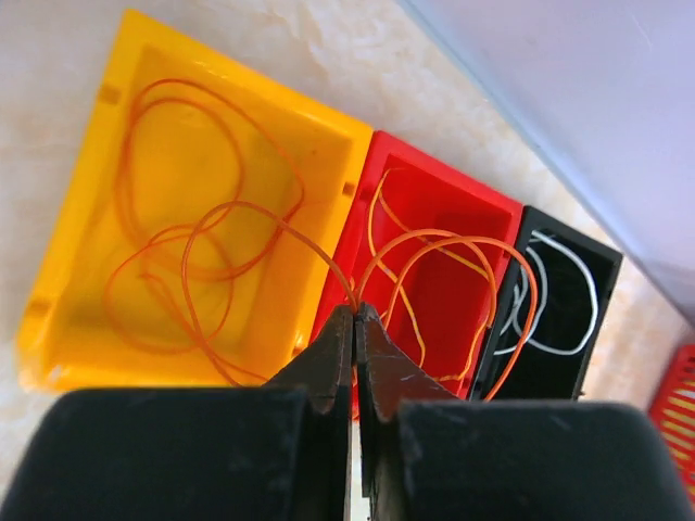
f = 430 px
Question: Find the distance between the spot at [21, 36] and the camera. No need to be exact.
Answer: approx. 21 centimeters

Question: Between the spot at [636, 242] and the spot at [559, 316], which is further from where the shot was taken?
Answer: the spot at [636, 242]

Question: How far from the camera would you say the spot at [516, 161] is? No need to be exact.
Answer: approx. 37 centimeters

Question: Find the distance between the spot at [576, 281] and the camera. No need to be exact.
Answer: approx. 34 centimeters

Question: How far does the spot at [543, 204] lie from the point of view of this shot? No need to be exact.
Answer: approx. 39 centimeters

